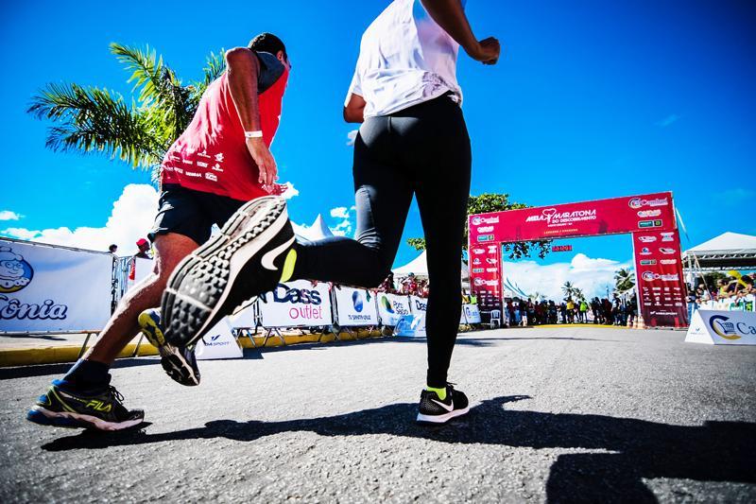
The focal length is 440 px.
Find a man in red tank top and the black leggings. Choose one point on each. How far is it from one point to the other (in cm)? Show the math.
Man in red tank top: at (185, 223), depth ≈ 152.7 cm
Black leggings: at (385, 209), depth ≈ 133.8 cm
Offset across the image ≈ 68.4 cm
Depth offset = 152.7 - 133.8 = 18.9 cm
Straight-line distance = √(offset across the image² + depth offset²) = √(68.4² + 18.9²) = 71.0 cm
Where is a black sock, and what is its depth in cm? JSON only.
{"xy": [87, 376], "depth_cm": 130.8}
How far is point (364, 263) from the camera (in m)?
1.207
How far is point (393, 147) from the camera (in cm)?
133.1
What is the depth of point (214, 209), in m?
1.609
